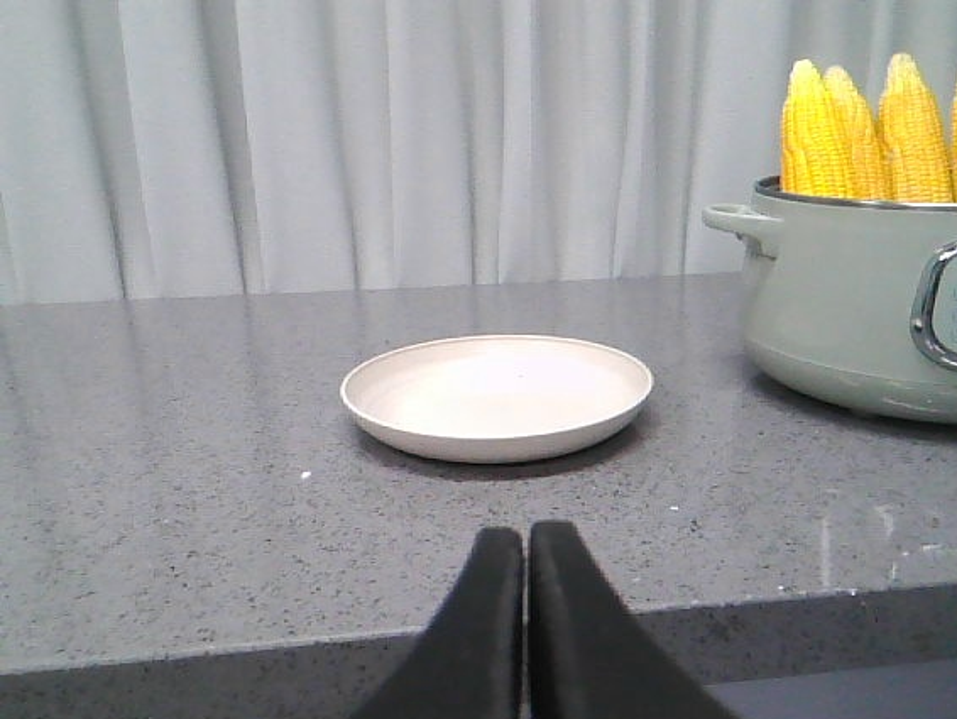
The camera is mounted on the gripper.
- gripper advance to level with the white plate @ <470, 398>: 41.6 cm
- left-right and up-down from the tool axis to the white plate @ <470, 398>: left: 2.7 cm, down: 15.2 cm
